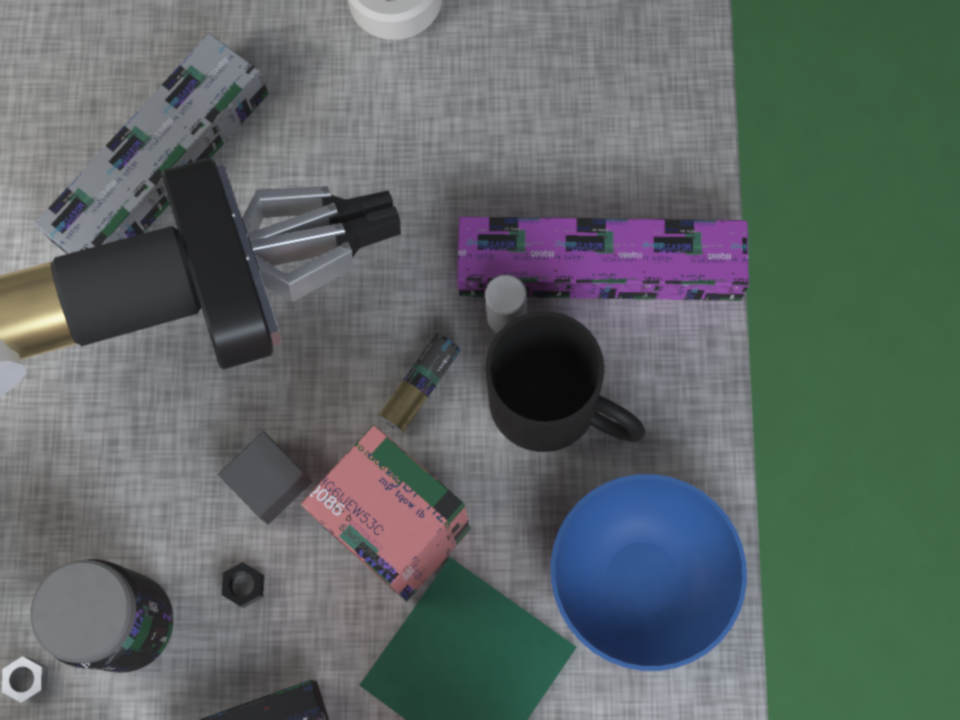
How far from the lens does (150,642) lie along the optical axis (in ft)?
2.955

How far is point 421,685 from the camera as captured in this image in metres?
0.933

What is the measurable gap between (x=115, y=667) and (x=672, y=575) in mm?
364

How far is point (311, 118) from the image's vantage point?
1039 millimetres

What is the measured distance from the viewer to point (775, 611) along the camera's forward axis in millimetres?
1837

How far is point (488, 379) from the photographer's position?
89.7 centimetres

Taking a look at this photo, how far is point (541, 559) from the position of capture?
95.4cm

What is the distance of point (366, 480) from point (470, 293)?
195 mm

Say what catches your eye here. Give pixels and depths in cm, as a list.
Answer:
- jar (101, 616): 84.9 cm

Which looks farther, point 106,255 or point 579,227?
point 579,227

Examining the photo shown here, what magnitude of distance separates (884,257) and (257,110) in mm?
1160

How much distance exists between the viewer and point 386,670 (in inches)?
36.84

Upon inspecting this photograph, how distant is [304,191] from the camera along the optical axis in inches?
35.51

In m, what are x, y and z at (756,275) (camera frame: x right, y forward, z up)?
(0.379, 1.950, 0.116)

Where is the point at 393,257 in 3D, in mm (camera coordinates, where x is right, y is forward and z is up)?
(-61, 1010, 73)

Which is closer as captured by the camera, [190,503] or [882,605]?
[190,503]

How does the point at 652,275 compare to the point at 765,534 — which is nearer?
the point at 652,275

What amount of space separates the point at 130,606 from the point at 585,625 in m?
0.287
